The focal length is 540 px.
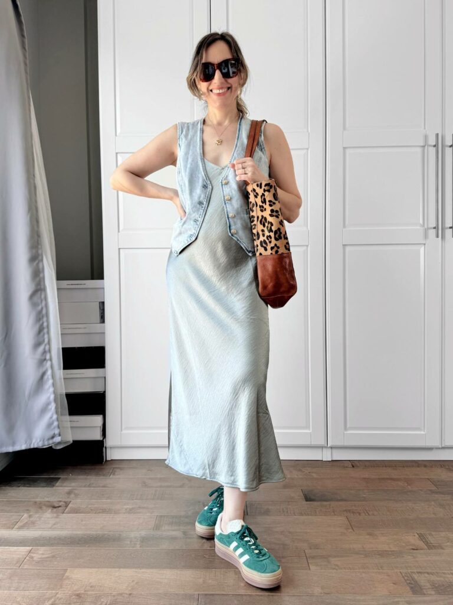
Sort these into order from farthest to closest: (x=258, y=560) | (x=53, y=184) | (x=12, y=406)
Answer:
(x=53, y=184), (x=12, y=406), (x=258, y=560)

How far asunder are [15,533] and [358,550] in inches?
42.6

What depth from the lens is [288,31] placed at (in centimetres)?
238

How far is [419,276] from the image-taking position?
2414mm

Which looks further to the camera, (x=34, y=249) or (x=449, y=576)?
(x=34, y=249)

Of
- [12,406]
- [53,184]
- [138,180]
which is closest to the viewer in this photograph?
[138,180]

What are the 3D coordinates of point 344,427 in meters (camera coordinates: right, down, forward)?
(0.53, 0.57, 2.45)

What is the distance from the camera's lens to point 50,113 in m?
2.88

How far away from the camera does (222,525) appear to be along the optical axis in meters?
1.60

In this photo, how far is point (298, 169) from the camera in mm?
2404

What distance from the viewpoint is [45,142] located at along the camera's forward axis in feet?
9.46

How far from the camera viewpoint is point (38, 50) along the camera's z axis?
9.30ft

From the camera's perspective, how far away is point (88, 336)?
2.48 metres

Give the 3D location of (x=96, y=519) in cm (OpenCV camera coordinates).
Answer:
(-45, 74, 185)

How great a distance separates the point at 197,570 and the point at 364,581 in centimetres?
45

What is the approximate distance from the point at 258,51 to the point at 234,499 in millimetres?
1875

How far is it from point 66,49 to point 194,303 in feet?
6.49

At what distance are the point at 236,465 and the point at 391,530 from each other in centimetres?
61

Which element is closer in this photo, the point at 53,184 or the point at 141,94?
the point at 141,94

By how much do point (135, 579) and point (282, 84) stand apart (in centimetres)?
201

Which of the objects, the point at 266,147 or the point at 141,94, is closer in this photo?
the point at 266,147

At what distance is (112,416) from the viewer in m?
2.46

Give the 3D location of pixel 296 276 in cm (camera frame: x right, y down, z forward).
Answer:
(32, -12, 242)
